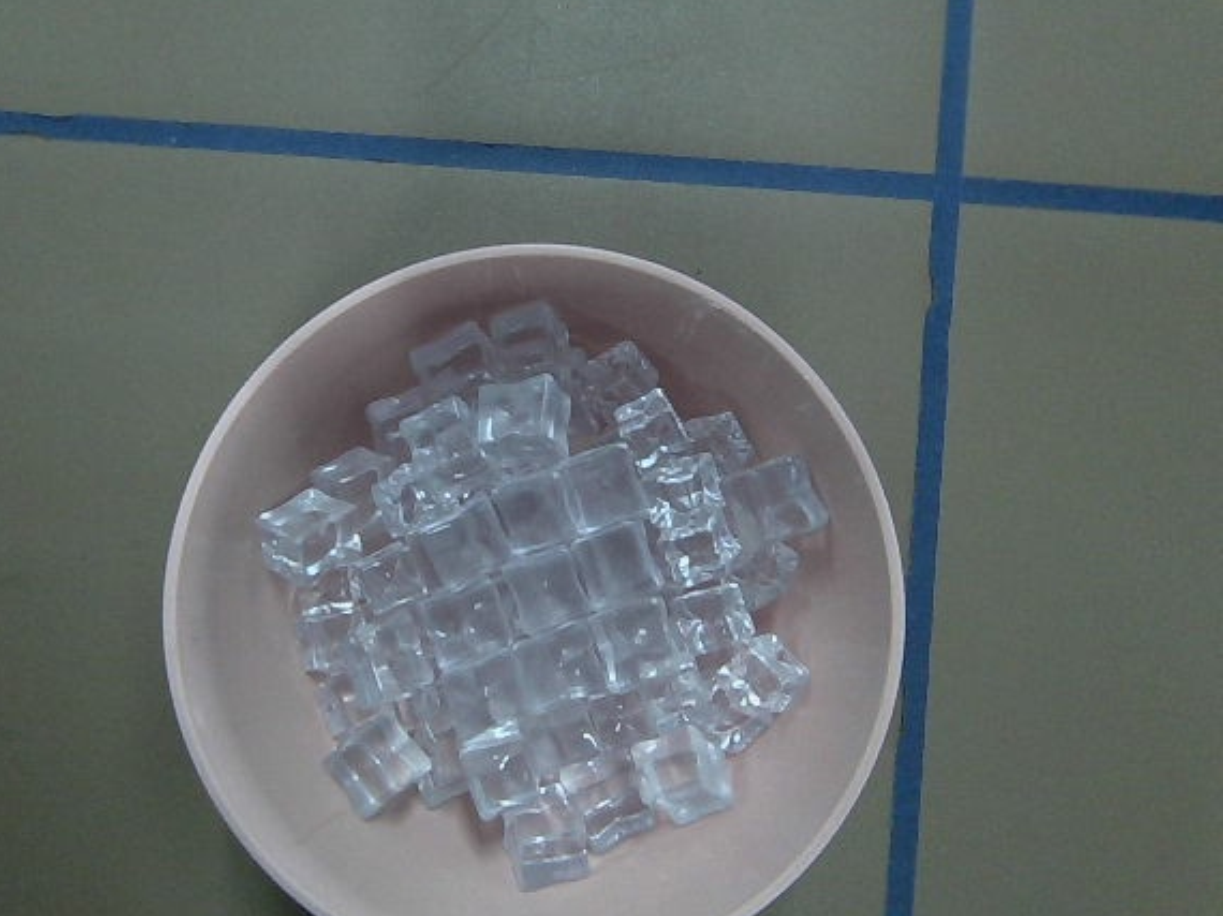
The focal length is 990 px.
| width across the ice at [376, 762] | 2.6 cm |
